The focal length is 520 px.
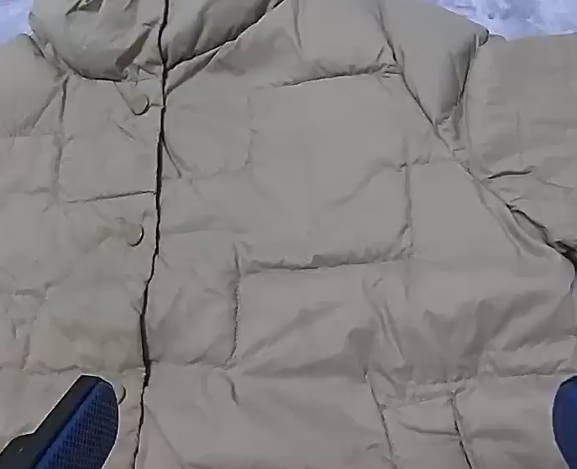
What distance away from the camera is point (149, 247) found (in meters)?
0.322

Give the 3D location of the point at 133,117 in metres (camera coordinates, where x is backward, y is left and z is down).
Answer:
(-0.364, 0.115, -0.085)

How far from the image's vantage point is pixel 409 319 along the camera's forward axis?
0.852 feet

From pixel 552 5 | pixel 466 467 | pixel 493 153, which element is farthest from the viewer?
pixel 552 5

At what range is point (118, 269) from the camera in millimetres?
319

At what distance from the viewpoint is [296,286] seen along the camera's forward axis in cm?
28.6

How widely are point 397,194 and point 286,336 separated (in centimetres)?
10.1

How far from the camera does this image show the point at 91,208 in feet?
1.128

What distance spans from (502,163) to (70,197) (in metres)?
0.290

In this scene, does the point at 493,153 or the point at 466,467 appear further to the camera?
the point at 493,153

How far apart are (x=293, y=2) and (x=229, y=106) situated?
0.087m

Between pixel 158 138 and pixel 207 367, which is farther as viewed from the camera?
pixel 158 138

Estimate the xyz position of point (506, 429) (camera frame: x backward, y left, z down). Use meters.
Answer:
(-0.234, -0.110, 0.100)

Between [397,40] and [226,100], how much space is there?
124mm

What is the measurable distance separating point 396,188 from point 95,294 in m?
0.197

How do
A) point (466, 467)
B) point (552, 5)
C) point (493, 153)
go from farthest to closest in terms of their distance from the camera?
point (552, 5), point (493, 153), point (466, 467)

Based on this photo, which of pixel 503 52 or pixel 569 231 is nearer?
pixel 569 231

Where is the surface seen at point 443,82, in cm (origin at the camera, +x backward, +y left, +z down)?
(-30.6, -9.7, -9.6)

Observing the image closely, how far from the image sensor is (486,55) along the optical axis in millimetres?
295

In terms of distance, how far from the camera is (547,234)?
25.5 cm

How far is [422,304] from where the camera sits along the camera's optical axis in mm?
259

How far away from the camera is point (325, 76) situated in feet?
1.074

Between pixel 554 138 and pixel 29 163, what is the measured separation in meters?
0.371
